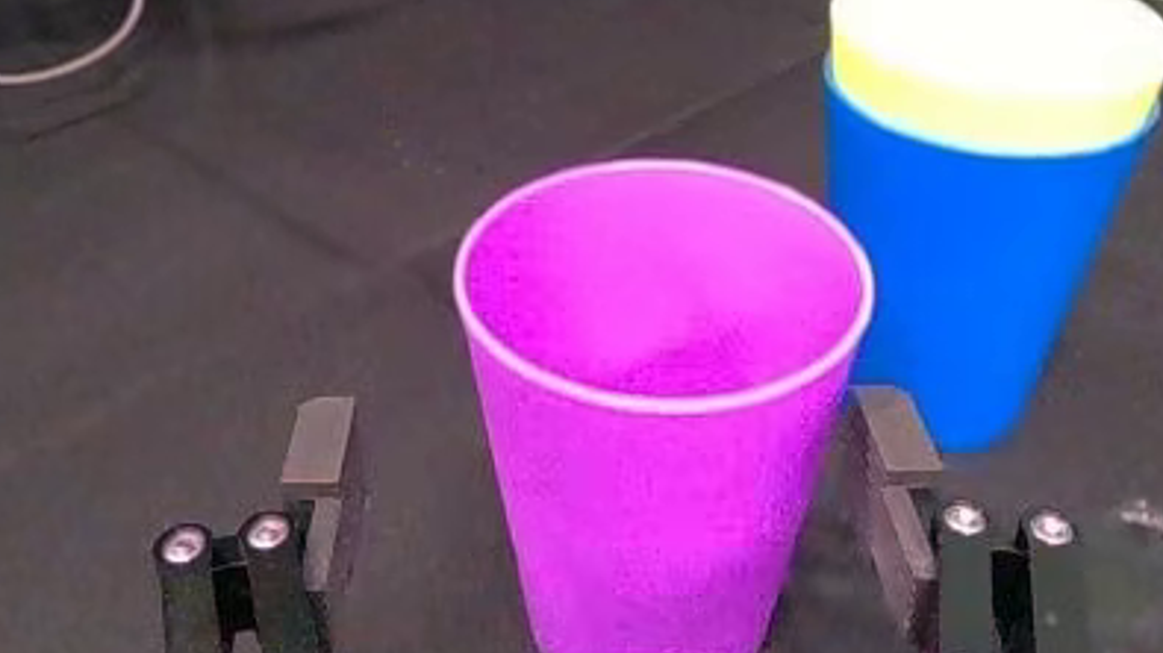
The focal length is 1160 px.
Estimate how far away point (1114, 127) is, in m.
0.20
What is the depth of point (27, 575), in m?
0.23
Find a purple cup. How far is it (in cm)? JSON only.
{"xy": [666, 316], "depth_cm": 21.6}
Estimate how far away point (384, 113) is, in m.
0.40
